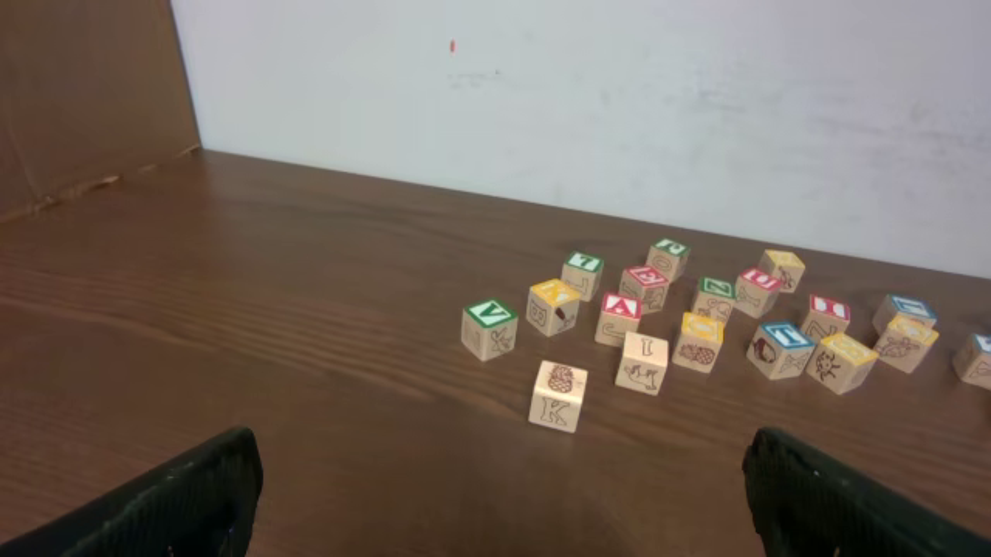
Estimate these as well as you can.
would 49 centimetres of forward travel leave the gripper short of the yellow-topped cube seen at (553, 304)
No.
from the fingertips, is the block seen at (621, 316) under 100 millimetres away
No.
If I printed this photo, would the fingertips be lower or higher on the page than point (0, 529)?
Higher.
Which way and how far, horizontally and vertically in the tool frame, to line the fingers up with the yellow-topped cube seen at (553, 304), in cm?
4 centimetres right, 12 centimetres down.
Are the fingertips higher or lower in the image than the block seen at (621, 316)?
Lower.
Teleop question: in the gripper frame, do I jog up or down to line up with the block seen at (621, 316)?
Down.
